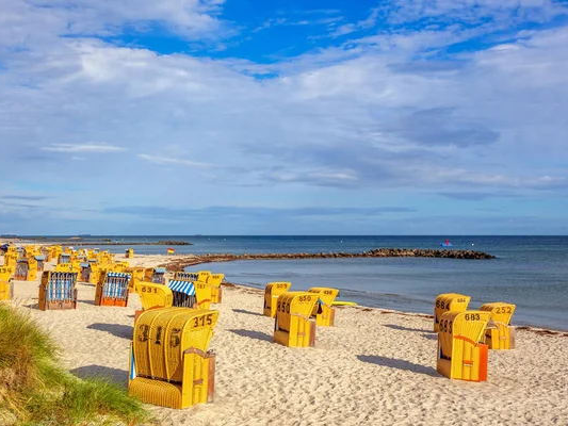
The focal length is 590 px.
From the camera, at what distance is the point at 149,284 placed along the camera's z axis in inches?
500

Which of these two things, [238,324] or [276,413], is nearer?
[276,413]

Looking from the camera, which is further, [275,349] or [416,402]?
[275,349]

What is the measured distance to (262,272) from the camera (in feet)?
151

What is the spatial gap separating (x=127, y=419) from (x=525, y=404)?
5733mm

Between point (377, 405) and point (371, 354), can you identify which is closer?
point (377, 405)

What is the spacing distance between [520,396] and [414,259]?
67.1 metres

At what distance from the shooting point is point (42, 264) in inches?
1239

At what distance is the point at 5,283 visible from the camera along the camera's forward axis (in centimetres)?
1649

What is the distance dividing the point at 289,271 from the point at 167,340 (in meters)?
41.0

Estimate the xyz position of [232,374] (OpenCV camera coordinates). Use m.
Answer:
(-0.84, 2.64, 9.58)

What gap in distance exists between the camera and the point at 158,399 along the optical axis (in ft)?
24.3

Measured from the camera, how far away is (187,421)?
695 centimetres

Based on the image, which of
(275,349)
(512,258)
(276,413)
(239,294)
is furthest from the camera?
(512,258)

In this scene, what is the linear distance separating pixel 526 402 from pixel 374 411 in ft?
8.38

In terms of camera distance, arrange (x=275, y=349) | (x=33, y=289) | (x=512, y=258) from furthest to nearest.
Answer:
(x=512, y=258) → (x=33, y=289) → (x=275, y=349)

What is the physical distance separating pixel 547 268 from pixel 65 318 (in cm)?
4916

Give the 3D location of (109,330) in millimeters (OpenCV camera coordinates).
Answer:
(-3827, 2581, 12787)

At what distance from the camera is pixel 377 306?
2440 cm

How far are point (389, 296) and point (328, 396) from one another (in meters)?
20.7

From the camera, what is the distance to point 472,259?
74987 mm

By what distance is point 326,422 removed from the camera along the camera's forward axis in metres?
7.35

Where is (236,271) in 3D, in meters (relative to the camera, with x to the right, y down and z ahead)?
(-3.82, 4.63, 46.63)
